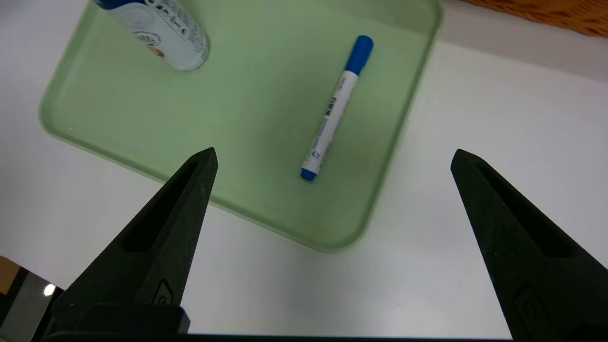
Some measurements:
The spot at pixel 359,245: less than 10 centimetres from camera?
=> Nope.
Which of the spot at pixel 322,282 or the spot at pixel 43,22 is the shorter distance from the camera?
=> The spot at pixel 322,282.
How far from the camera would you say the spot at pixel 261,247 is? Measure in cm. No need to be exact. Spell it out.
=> Twenty-nine centimetres.
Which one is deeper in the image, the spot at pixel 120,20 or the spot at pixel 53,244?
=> The spot at pixel 53,244.
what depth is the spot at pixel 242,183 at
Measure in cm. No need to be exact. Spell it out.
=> Thirty centimetres.
